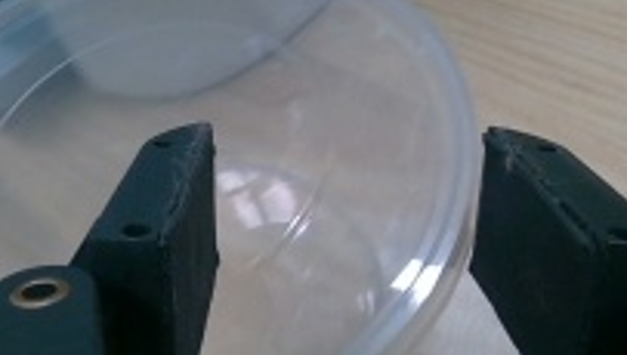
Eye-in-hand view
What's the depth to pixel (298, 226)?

18.7 centimeters

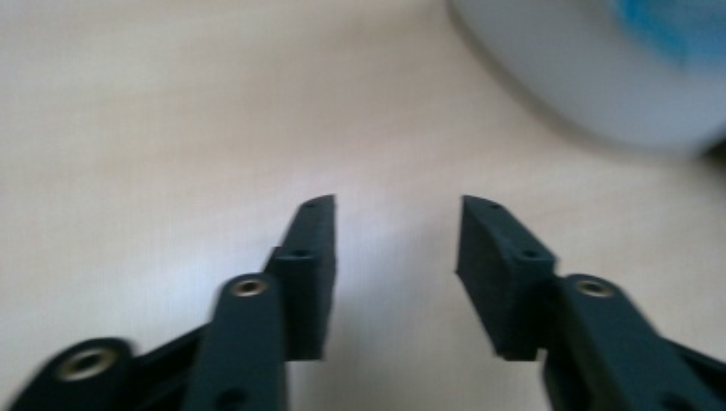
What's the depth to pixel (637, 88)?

13.8 centimeters

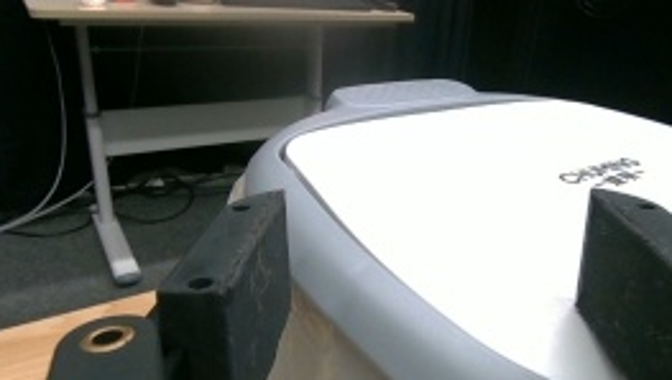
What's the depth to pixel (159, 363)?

6.5 centimeters

